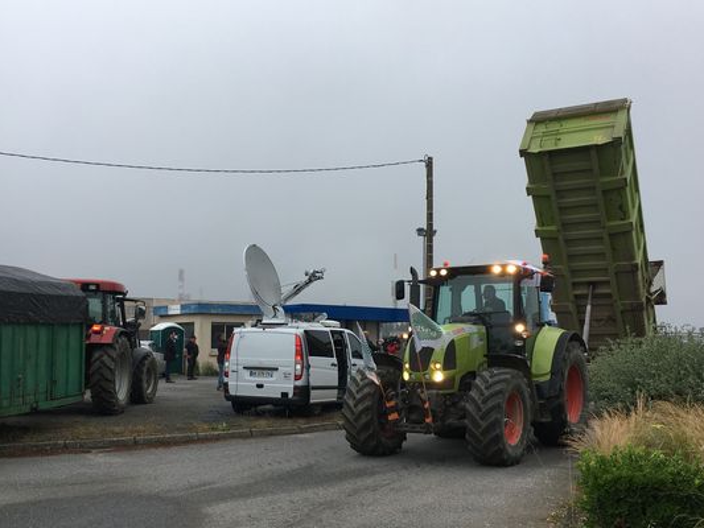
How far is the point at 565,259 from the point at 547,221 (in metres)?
0.75

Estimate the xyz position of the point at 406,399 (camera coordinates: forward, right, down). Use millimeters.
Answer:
(9383, 675, 1688)

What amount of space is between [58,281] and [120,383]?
3281 millimetres

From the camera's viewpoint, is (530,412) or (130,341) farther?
(130,341)

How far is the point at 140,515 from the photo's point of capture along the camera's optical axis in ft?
21.1

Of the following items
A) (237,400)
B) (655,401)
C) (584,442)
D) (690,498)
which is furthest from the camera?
(237,400)

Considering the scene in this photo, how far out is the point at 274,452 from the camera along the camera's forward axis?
10.1 metres

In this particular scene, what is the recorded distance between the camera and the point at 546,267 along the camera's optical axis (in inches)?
444

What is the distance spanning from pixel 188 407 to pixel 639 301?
873 centimetres

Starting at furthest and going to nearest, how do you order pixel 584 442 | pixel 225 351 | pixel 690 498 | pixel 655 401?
pixel 225 351, pixel 655 401, pixel 584 442, pixel 690 498

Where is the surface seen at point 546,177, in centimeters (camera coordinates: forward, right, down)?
(1213, 313, -139)

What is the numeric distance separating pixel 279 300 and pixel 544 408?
22.8 ft

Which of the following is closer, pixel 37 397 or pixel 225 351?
pixel 37 397

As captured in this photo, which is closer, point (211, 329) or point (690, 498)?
point (690, 498)

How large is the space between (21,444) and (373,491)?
522cm

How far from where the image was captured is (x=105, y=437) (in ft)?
34.7

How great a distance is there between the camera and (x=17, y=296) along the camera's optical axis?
10293 millimetres

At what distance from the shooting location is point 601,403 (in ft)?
34.9

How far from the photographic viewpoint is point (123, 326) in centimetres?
1550

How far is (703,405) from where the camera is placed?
8.90 meters

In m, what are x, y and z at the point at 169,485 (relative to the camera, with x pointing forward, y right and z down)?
(7.78, -1.88, 2.29)

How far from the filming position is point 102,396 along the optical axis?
42.1 feet

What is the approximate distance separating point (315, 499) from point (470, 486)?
166 centimetres
